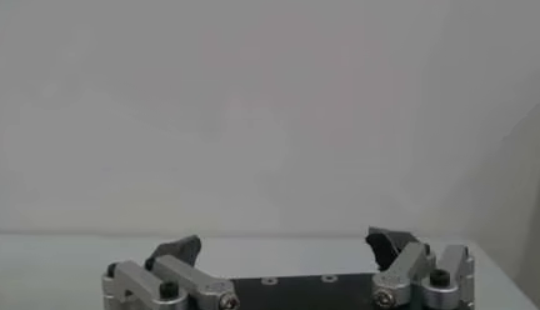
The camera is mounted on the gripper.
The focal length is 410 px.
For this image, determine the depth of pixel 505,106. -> The depth is 53.4 cm.
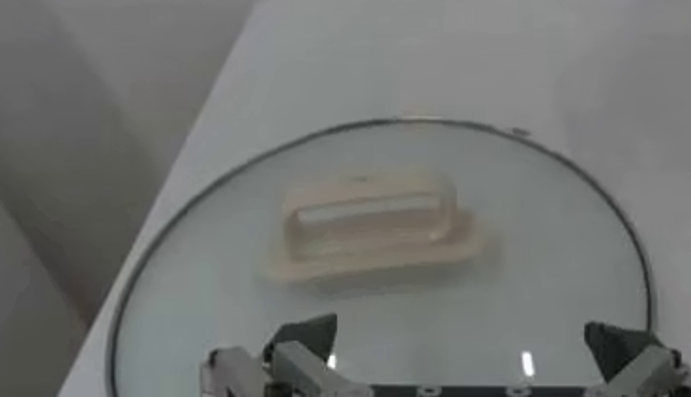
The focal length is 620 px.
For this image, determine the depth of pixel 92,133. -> The depth is 79.1 cm.
